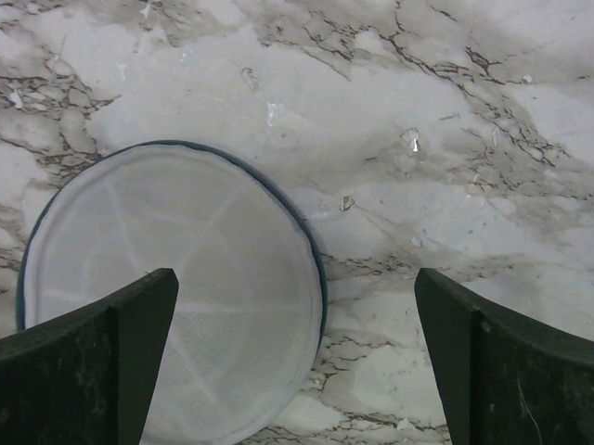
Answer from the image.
depth to the marble at (370, 120) (centimeters) ... 19.8
farther from viewpoint the surface at (383, 58) vs the surface at (396, 375) ... surface at (396, 375)
the surface at (148, 404)-to-surface at (490, 85) depth gap (centimeters) ... 6.4
the surface at (135, 120) z-depth (centimeters) ... 21.3
viewer distance to the surface at (192, 217) (centimeters) ... 21.9
depth to the surface at (243, 321) (centimeters) ... 22.5
Euclidean distance the marble at (370, 120) to the surface at (148, 404) (centimeters) ... 15.3
